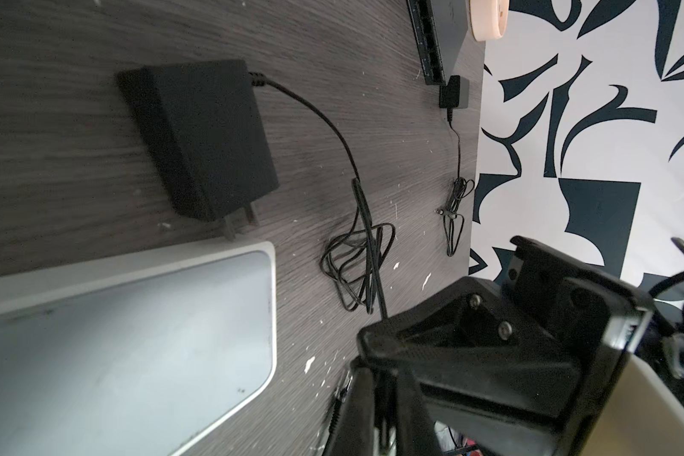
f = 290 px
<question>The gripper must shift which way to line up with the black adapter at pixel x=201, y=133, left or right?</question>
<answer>left</answer>
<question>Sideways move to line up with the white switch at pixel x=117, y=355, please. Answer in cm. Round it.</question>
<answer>left 8</answer>
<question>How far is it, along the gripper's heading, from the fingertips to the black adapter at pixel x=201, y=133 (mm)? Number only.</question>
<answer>39</answer>
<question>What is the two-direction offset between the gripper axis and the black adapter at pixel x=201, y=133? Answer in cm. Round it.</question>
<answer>left 6; up 7</answer>
